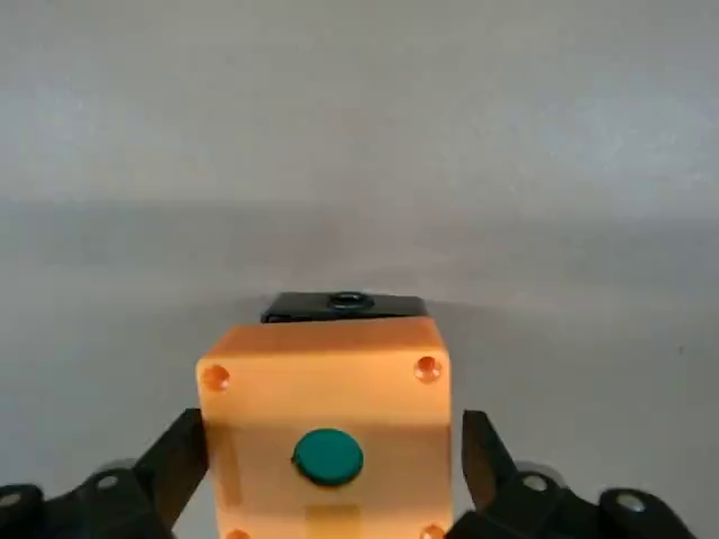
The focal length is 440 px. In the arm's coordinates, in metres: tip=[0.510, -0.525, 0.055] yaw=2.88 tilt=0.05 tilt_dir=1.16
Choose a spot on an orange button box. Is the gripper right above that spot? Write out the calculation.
Orange button box: at (327, 432)
Where the gripper would land: (338, 417)
Error right in the image ≈ -0.001 m
Error up in the image ≈ 0.007 m (as if seen from straight overhead; perspective puts the point's pixel below the landing spot)
Image right, in the arm's axes = (cos(yaw), sin(yaw)) = (cos(2.88), sin(2.88)) = (-0.966, 0.259)
Image up, in the arm's axes = (-sin(yaw), cos(yaw)) = (-0.259, -0.966)
Move = error right × image right + error up × image up = -0.001 × (-0.966, 0.259) + 0.007 × (-0.259, -0.966) = (-0.001, -0.007) m
New position = tip + move = (0.510, -0.525) + (-0.001, -0.007) = (0.509, -0.532) m
Distance to move = √((-0.001)² + (-0.007)²) = 0.007 m
Lined up (within 0.02 m)? 0.007 < 0.02, so yes
